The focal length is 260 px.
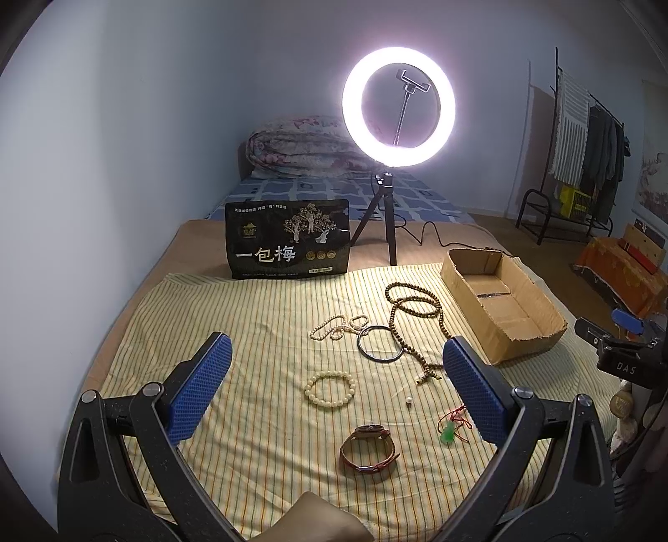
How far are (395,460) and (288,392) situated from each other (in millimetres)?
154

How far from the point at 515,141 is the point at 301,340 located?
2.331 metres

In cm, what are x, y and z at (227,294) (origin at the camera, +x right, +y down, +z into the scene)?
(-19.4, 5.6, 43.7)

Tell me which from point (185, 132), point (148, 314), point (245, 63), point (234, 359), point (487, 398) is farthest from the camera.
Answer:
point (245, 63)

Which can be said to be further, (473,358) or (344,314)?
(344,314)

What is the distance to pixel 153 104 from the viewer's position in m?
0.390

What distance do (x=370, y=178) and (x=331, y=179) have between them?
22.2 centimetres

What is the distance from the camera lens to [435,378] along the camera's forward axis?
0.311 meters

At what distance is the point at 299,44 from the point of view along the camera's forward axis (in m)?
1.164

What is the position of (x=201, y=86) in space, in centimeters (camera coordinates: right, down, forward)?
(-43.4, -57.7, 60.5)

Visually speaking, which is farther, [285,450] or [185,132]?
[185,132]

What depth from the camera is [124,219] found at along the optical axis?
0.374m

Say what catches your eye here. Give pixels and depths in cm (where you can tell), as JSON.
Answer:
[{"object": "dark bangle", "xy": [381, 343]}, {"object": "brown leather watch", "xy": [368, 449], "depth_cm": 23.0}, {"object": "cream bead bracelet", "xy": [330, 390]}, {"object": "folded quilt", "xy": [301, 146], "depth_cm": 117.2}, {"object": "long brown bead necklace", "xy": [411, 307]}, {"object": "black snack bag", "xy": [287, 240], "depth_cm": 47.4}]

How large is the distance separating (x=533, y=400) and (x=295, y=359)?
316 mm

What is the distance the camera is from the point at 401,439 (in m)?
0.238

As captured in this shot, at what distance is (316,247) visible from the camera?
48.3 cm

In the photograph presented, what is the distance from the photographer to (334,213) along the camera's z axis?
477mm

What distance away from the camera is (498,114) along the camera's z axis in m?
1.498
